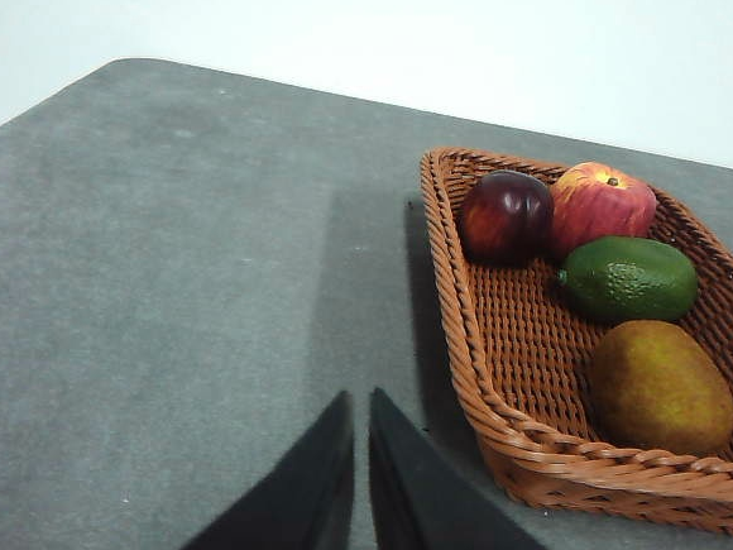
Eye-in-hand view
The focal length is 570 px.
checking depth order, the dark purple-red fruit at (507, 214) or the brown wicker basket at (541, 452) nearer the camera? The brown wicker basket is closest.
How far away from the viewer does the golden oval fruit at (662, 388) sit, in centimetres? 25.4cm, roughly.
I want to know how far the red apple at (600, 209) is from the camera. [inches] About 14.6in.
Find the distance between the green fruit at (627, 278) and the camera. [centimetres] It's 33.4cm away.
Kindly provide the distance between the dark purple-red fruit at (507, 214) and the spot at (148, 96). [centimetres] Straight line: 39.1cm.
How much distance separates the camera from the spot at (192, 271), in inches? I'd estimate 13.4in.
